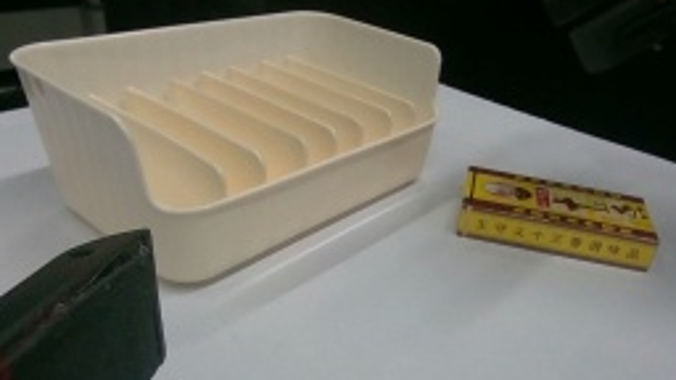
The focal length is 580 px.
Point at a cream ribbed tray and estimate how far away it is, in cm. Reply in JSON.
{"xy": [231, 117], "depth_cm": 34.0}
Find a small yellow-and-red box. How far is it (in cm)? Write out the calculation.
Pixel: (555, 217)
Edge pixels: (463, 200), (655, 236)
Span in pixels = √((655 − 463)² + (236 − 200)²) = 195 px
Real span ≈ 11.8 cm
Depth = focal length × real span ÷ span in pixels = 580 × 11.8 ÷ 195 = 35.1 cm
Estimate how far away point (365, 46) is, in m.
0.430
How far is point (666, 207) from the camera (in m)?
0.437
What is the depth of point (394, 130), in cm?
37.6
